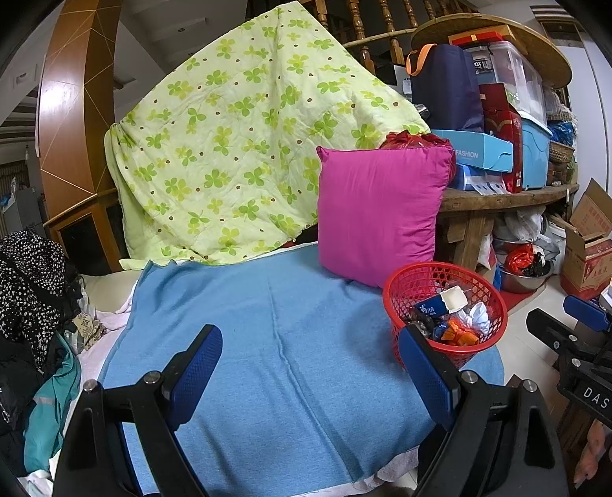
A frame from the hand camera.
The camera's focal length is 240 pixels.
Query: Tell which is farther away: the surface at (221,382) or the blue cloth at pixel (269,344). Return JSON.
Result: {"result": "blue cloth at pixel (269,344)"}
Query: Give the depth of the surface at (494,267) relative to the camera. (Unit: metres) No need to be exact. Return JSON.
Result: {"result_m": 0.89}
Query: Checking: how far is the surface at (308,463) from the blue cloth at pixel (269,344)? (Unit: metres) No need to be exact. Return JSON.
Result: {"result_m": 0.27}
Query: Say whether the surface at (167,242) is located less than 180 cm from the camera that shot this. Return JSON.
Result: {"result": true}
